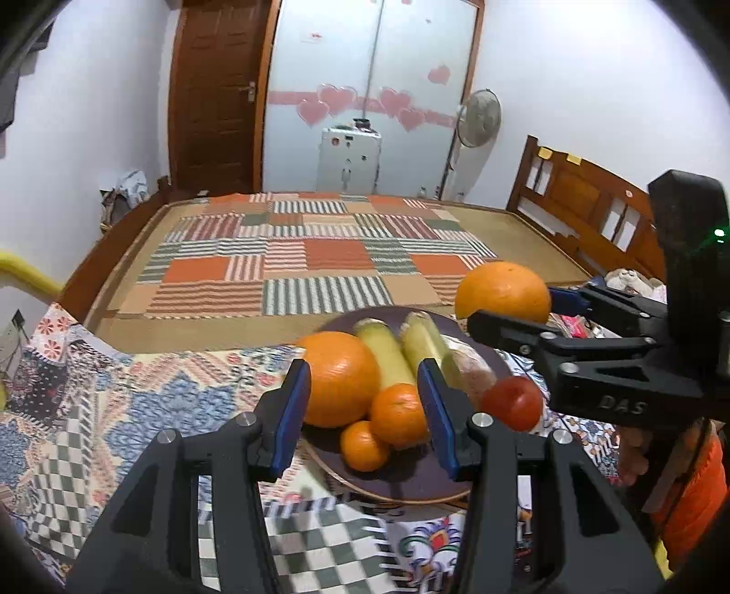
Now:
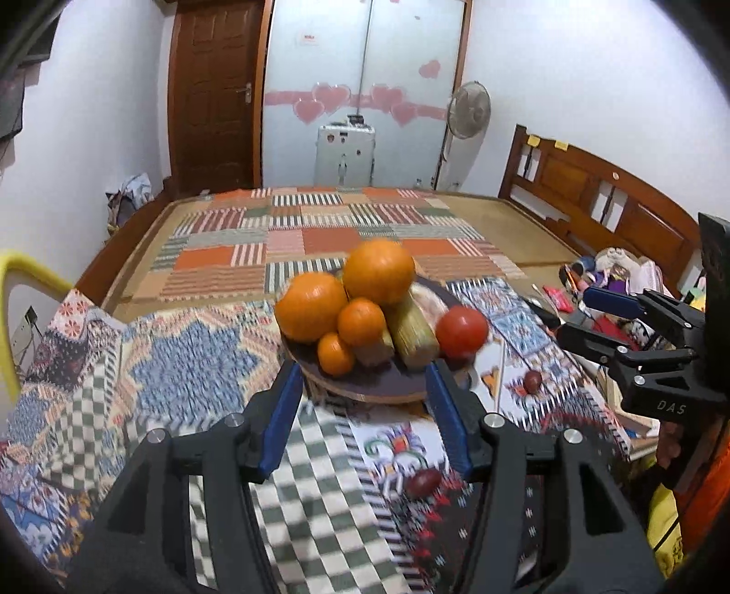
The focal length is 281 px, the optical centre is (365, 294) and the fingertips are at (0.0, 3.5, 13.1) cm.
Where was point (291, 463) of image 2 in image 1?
[313, 568]
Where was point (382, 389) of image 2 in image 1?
[418, 483]
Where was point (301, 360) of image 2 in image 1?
[319, 449]
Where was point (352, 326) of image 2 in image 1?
[391, 421]
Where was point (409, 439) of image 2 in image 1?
[449, 533]
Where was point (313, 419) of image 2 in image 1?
[336, 517]
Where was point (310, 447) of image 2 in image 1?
[333, 548]
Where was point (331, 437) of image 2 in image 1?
[358, 537]
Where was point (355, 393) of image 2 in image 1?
[387, 495]
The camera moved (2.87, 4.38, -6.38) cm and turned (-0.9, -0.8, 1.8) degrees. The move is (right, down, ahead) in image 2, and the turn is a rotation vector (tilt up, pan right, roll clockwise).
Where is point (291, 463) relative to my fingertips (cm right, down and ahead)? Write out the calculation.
Match in image 1: (313, 568)
Lens distortion: too large to triangulate
Depth by eye ≈ 17.4 cm
Right of the camera ≈ -5.5 cm
Down from the camera ≈ 12.3 cm
From the fingertips = (right, down, depth) − fingertips = (-5.5, 12.3, 17.4) − (0.0, 3.5, 13.1) = (-5.5, 8.8, 4.3) cm
Would closing now pinch that exact spot? no
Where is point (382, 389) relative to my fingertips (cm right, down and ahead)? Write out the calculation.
Match in image 1: (418, 483)
Lens distortion: too large to triangulate
Depth by eye ≈ 21.8 cm
Right of the camera ≈ 1.3 cm
Down from the camera ≈ 7.7 cm
From the fingertips = (right, down, depth) − fingertips = (1.3, 7.7, 21.8) − (0.0, 3.5, 13.1) = (1.3, 4.2, 8.7) cm
Would closing now pinch that exact spot? no
